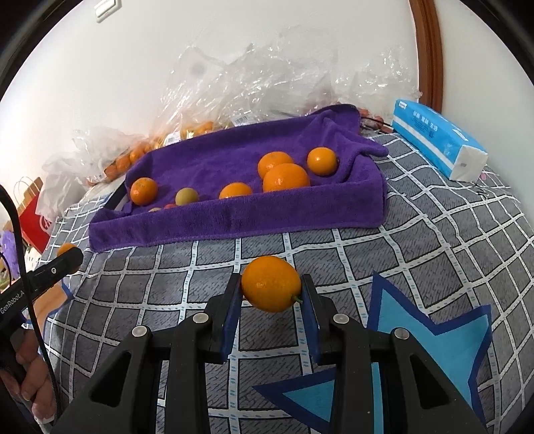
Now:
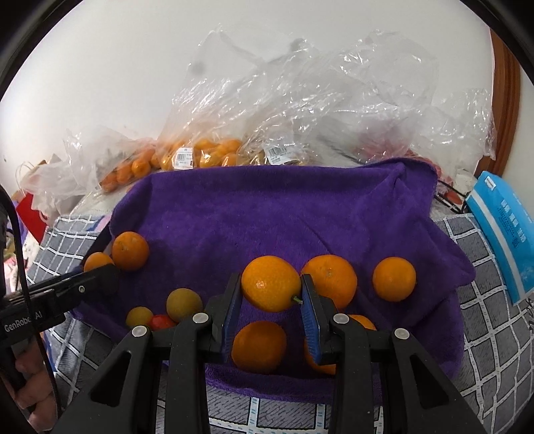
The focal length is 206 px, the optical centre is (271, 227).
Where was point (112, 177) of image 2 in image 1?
[113, 167]
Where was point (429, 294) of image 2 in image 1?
[346, 160]
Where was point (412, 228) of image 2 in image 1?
[333, 137]
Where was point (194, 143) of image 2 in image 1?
[180, 128]
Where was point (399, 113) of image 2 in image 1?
[318, 76]
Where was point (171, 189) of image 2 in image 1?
[168, 157]
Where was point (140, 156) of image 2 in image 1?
[135, 148]
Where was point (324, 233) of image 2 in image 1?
hidden
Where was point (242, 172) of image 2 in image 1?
[218, 134]
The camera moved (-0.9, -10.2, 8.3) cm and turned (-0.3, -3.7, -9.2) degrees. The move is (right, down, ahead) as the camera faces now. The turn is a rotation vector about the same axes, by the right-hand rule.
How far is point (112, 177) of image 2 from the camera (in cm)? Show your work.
Match in image 1: (113, 167)
Lens distortion: too large to triangulate
Depth by eye ≈ 30.3 cm
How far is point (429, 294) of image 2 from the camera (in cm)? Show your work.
Match in image 1: (346, 160)
Lens distortion: too large to triangulate
Depth by eye ≈ 10.5 cm
